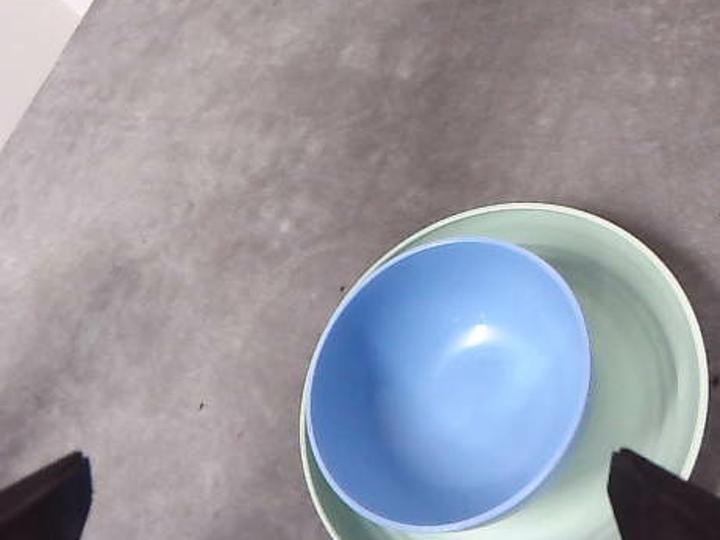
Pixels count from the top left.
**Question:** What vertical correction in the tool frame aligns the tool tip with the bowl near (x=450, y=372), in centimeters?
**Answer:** 9.4 down

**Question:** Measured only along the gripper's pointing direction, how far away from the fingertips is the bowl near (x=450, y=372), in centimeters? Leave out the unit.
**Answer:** 22.5

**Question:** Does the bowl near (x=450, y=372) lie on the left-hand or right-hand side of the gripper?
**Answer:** right

